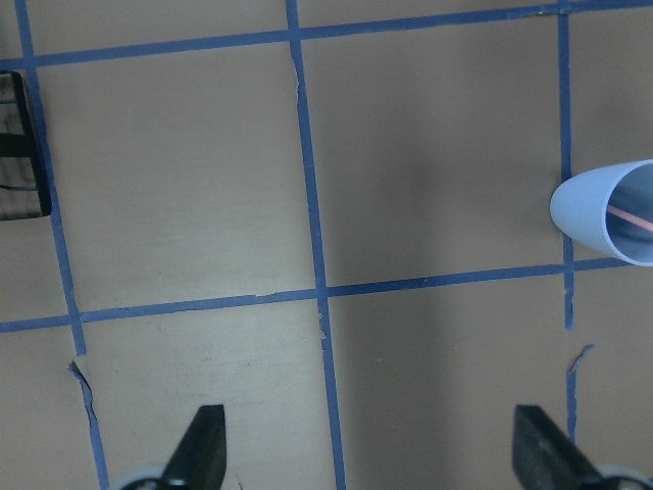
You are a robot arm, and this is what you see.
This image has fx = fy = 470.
to get to the pink chopstick at (x=619, y=213), which way does the gripper go and how far on each axis
Reply in plain English. 24.8 cm to the right, 5.7 cm up and 27.6 cm forward to get there.
